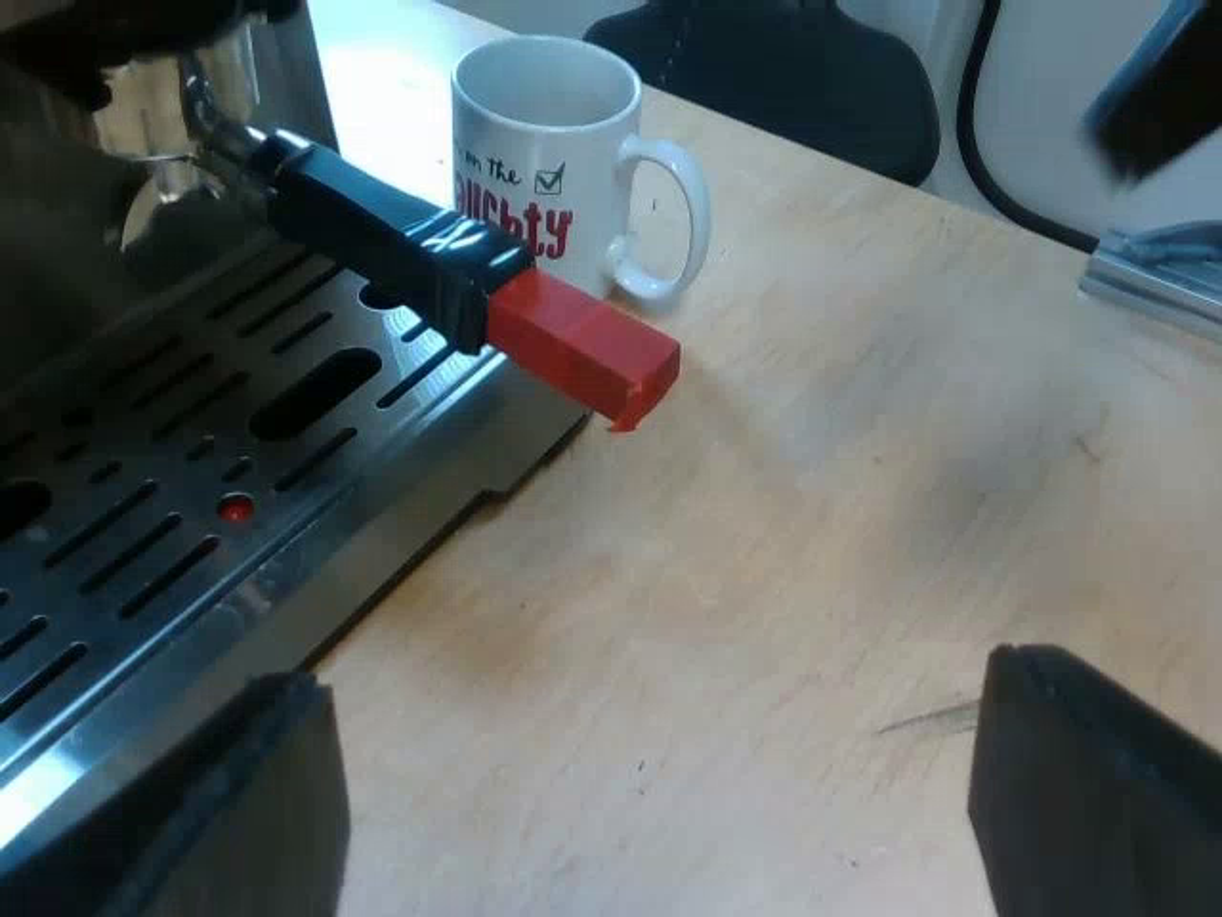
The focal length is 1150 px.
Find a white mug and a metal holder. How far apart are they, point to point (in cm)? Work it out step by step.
White mug: pixel (554, 163), depth: about 47.4 cm
Metal holder: pixel (373, 211), depth: about 29.4 cm
Gap in the image plane: about 7.2 cm
Depth gap = 47.4 - 29.4 = 18.0 cm
Distance = sqrt(gap in the image plane^2 + depth gap^2) = sqrt(7.2^2 + 18.0^2) = 19.4 cm
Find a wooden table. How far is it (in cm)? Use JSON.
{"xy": [860, 554], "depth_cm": 44.9}
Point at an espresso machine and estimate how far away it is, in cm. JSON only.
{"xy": [277, 86], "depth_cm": 42.9}
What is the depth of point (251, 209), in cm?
31.7
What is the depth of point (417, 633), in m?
0.403
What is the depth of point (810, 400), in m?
0.510
